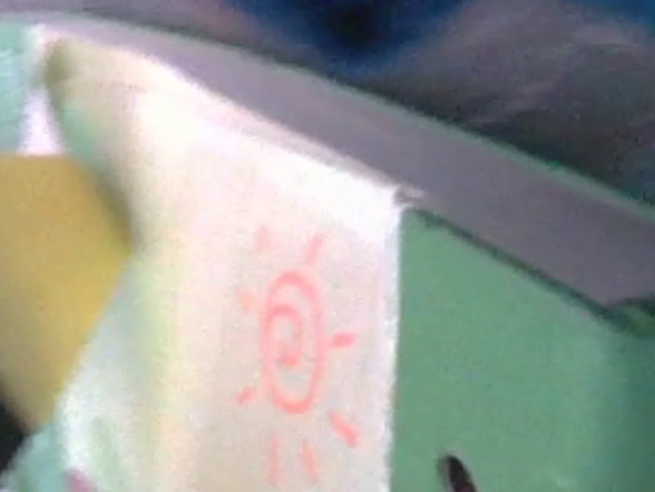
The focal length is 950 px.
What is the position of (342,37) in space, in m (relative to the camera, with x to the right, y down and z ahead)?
(0.002, -0.025, 0.117)

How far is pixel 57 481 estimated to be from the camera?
16.8cm

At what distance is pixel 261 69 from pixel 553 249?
0.218 feet

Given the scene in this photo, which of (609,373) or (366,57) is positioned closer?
(609,373)

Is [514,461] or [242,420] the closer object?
[514,461]

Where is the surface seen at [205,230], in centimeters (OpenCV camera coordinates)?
(-1.4, -0.2, 10.9)

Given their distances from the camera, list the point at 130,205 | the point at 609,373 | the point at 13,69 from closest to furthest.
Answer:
the point at 609,373 < the point at 130,205 < the point at 13,69

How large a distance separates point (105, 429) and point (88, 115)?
0.161 feet

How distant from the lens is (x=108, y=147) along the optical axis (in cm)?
13.1

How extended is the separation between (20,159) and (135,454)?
0.152 feet

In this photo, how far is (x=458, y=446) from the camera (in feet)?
0.21

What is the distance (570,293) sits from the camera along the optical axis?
53 millimetres

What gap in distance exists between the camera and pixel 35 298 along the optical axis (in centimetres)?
10.6

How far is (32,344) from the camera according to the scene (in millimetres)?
103

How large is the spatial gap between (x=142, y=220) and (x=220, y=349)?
0.03 meters

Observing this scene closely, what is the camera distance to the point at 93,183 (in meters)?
0.13

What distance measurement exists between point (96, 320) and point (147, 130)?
2.5 cm

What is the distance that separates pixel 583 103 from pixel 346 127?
0.94 inches

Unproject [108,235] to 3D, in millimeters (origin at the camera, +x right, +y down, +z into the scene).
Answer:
(-29, -1, 126)

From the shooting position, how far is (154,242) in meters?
0.12

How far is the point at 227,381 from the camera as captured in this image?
108 mm

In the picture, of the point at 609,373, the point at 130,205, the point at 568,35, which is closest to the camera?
the point at 609,373

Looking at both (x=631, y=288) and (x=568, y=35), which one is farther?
(x=568, y=35)
